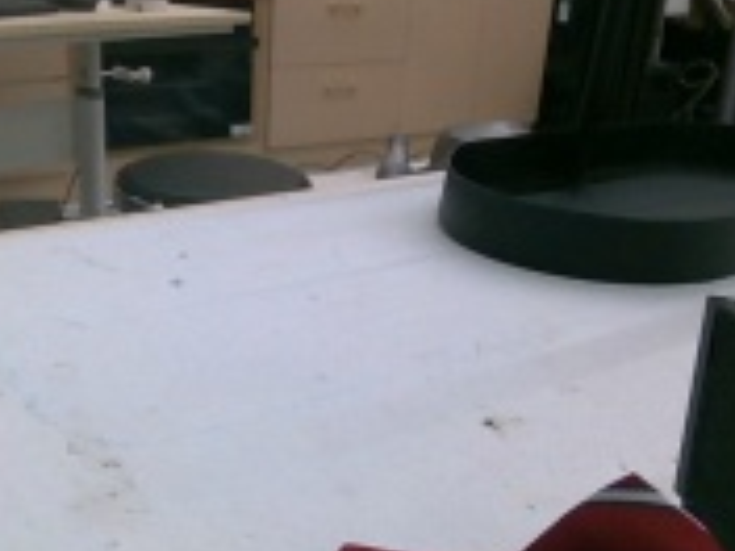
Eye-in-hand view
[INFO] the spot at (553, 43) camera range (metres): 3.72
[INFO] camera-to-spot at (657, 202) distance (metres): 0.56
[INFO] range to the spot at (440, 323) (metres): 0.36
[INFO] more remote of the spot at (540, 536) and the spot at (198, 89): spot at (198, 89)
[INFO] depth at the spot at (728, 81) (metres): 3.73
